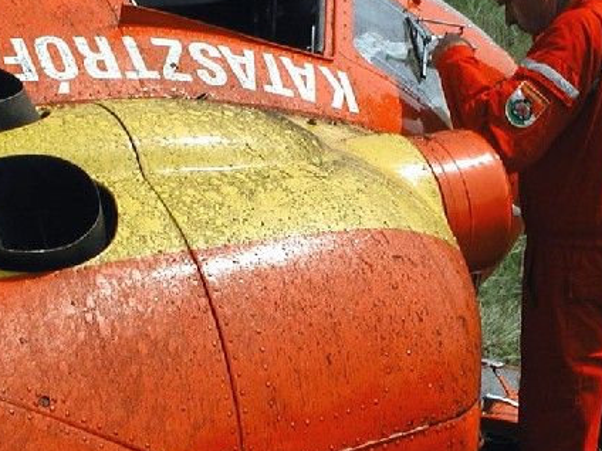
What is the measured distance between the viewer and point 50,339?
2.72m

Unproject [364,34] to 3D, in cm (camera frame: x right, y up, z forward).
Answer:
(20, 60, 446)

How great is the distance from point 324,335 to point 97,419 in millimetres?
564

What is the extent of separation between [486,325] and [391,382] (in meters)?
3.17

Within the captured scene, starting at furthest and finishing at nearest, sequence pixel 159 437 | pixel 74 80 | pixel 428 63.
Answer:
pixel 428 63 > pixel 74 80 > pixel 159 437

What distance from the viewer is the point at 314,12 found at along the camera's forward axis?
16.0 feet

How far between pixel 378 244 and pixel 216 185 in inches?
15.6

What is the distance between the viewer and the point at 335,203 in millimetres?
3249

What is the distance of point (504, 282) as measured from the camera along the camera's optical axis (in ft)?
22.6

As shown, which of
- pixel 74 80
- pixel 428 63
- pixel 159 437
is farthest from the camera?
pixel 428 63

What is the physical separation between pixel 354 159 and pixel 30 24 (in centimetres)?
95

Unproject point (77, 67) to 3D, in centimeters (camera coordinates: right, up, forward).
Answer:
(-58, 41, 362)

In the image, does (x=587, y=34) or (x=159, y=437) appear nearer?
(x=159, y=437)

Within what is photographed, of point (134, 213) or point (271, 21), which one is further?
point (271, 21)

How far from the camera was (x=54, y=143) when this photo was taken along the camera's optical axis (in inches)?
122

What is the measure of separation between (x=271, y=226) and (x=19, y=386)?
0.72 m

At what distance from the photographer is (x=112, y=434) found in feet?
8.94

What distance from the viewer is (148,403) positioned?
2770 millimetres

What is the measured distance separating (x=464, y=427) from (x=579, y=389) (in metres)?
0.64

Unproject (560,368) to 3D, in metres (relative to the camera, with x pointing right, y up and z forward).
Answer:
(0.70, -0.39, 3.83)

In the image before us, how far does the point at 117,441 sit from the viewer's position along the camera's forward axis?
107 inches

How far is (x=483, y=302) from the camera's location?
6.59m
